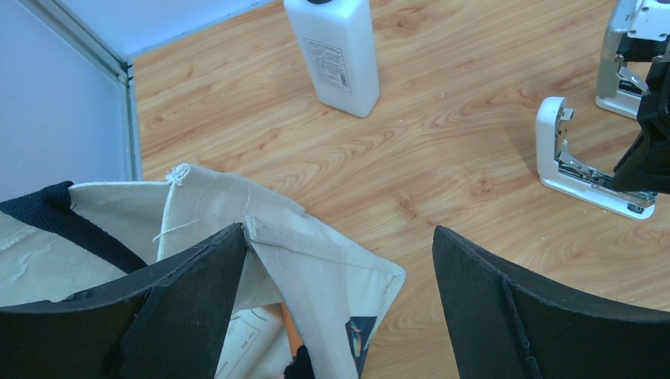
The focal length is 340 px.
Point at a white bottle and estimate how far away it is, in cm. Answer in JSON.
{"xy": [331, 23], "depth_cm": 31.3}
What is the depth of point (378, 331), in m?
0.351
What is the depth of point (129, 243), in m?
0.201
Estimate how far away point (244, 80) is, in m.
0.512
